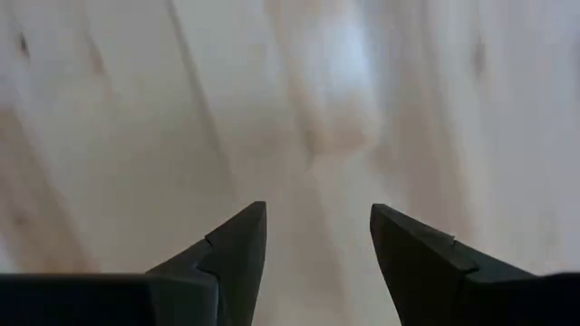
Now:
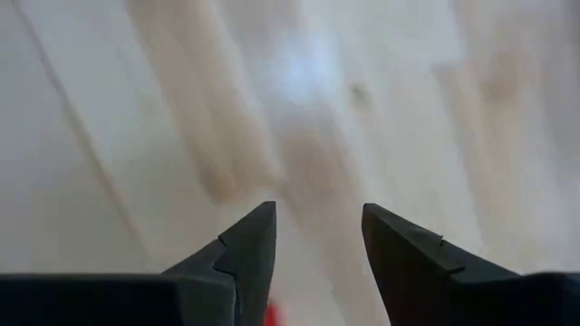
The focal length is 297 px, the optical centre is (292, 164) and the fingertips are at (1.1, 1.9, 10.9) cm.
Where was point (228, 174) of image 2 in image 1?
[329, 131]
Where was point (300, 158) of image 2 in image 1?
[404, 118]
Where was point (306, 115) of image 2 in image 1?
[416, 76]
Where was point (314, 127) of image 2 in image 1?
[422, 88]
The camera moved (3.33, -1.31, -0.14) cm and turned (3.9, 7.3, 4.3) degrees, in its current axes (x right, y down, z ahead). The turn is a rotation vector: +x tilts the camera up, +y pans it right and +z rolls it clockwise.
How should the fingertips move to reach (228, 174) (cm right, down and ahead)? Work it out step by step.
Match in image 1: (329, 131)
Lens distortion: small
Corrected for the turn = (329, 131) rotated by (-3.9, -7.3, -4.3) degrees = (289, 150)
Disparity in x = 289 - 228 = 61 px
Pixels from centre = 289 - 292 = -3 px
Depth = (focal length * move right - pixels from centre * move ahead) / disparity = (297 * 3.33 - (-3) * (-0.14)) / 61 = (989.01 - 0.42) / 61 = 988.59 / 61 = 16.2 cm
Right of the camera = (x - centre x) * depth / focal length = (228 - 292) * 16.2 / 297 = -3.5 cm
Down from the camera = (y - centre y) * depth / focal length = (174 - 164) * 16.2 / 297 = 0.5 cm
From the fingertips = (right, down, depth) - fingertips = (-3.5, 0.5, 16.2) - (1.1, 1.9, 10.9) = (-4.6, -1.4, 5.3) cm
Would the fingertips close on that exact spot? no
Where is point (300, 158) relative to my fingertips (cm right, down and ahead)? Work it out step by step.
Match in image 1: (404, 118)
Lens distortion: small
Corrected for the turn = (404, 118) rotated by (-3.9, -7.3, -4.3) degrees = (359, 133)
Disparity in x = 359 - 300 = 59 px
Pixels from centre = 359 - 292 = 67 px
Depth = (focal length * move right - pixels from centre * move ahead) / disparity = (297 * 3.33 - 67 * (-0.14)) / 59 = (989.01 - (-9.38)) / 59 = 998.39 / 59 = 16.9 cm
Right of the camera = (x - centre x) * depth / focal length = (300 - 292) * 16.9 / 297 = 0.5 cm
Down from the camera = (y - centre y) * depth / focal length = (158 - 164) * 16.9 / 297 = -0.3 cm
From the fingertips = (right, down, depth) - fingertips = (0.5, -0.3, 16.9) - (1.1, 1.9, 10.9) = (-0.6, -2.2, 6.0) cm
Would the fingertips close on that exact spot? no
